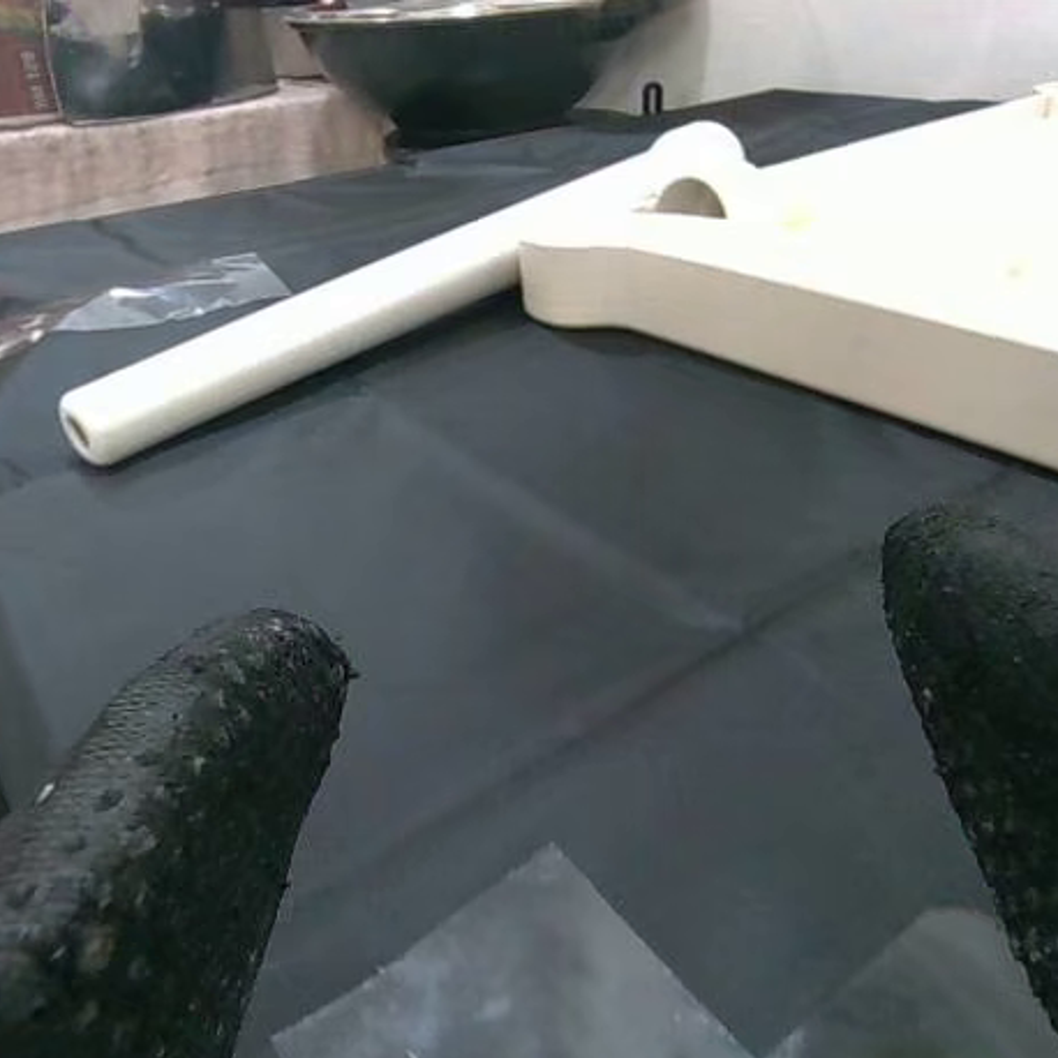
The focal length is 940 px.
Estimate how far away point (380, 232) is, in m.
0.510
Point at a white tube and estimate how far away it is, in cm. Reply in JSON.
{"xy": [174, 391], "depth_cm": 31.9}
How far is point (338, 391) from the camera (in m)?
0.349
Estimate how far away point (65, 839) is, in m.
0.061
